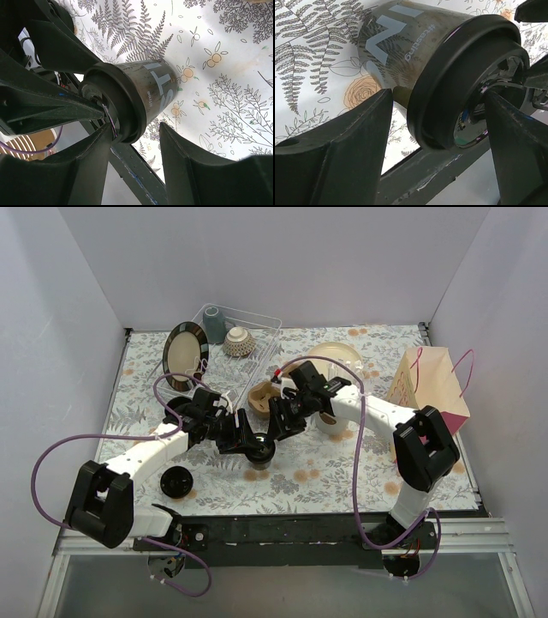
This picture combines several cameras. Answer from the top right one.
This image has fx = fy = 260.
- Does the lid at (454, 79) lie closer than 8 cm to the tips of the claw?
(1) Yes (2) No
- (1) Yes
